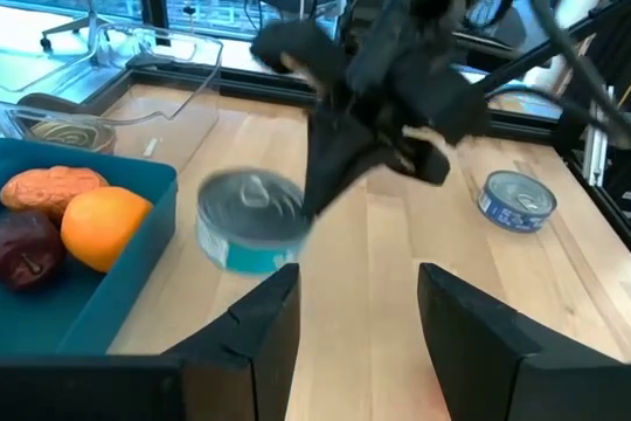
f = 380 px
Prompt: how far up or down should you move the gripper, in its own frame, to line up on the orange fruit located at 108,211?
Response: 4.9cm down.

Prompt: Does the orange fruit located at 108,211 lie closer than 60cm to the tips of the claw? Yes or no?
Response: Yes.

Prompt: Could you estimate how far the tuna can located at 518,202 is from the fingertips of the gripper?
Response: 42.5cm.

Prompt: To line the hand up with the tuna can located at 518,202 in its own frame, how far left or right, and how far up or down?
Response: 23.2cm right, 9.0cm down.

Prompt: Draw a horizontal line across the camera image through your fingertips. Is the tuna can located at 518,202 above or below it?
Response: Above.

